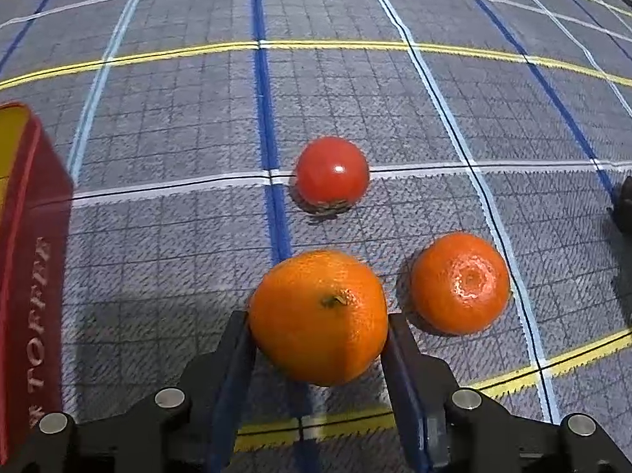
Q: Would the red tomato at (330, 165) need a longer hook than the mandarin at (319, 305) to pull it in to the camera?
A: yes
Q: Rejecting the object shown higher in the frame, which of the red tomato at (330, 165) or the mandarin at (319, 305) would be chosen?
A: the mandarin
